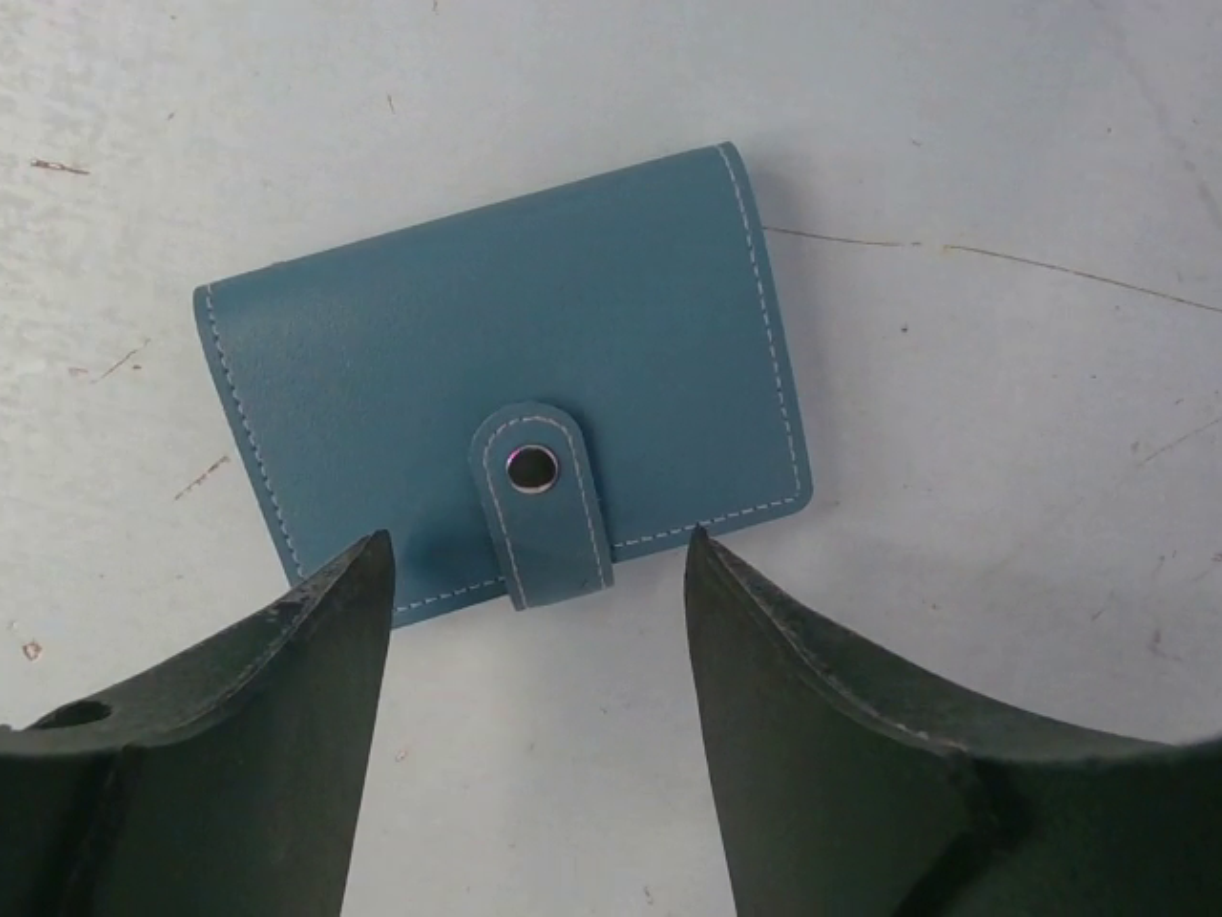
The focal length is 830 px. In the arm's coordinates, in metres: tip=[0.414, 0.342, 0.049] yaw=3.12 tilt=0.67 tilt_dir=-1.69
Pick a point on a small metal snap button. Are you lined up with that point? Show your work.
Small metal snap button: pixel (529, 467)
Going straight down, the gripper lands at: (533, 537)
Offset right in the image ≈ -0.001 m
Offset up in the image ≈ 0.014 m
Image right, in the arm's axes = (cos(yaw), sin(yaw)) = (cos(3.12), sin(3.12)) = (-1.000, 0.022)
Image up, in the arm's axes = (-sin(yaw), cos(yaw)) = (-0.022, -1.000)
Move = offset right × image right + offset up × image up = -0.001 × (-1.000, 0.022) + 0.014 × (-0.022, -1.000) = (0.001, -0.014) m
Goal = tip + move = (0.414, 0.342) + (0.001, -0.014) = (0.415, 0.328) m
Distance to move = √(0.001² + (-0.014)²) = 0.014 m
Lined up (within 0.02 m)? 0.014 < 0.02, so yes
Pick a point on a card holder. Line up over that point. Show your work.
Card holder: pixel (541, 339)
Going straight down, the gripper lands at: (533, 537)
Offset right in the image ≈ 0.001 m
Offset up in the image ≈ 0.037 m
Image right, in the arm's axes = (cos(yaw), sin(yaw)) = (cos(3.12), sin(3.12)) = (-1.000, 0.022)
Image up, in the arm's axes = (-sin(yaw), cos(yaw)) = (-0.022, -1.000)
Move = offset right × image right + offset up × image up = 0.001 × (-1.000, 0.022) + 0.037 × (-0.022, -1.000) = (-0.002, -0.037) m
Goal = tip + move = (0.414, 0.342) + (-0.002, -0.037) = (0.412, 0.305) m
Distance to move = √((-0.002)² + (-0.037)²) = 0.037 m
Lined up already (within 0.02 m)? 0.037 ≥ 0.02, so no
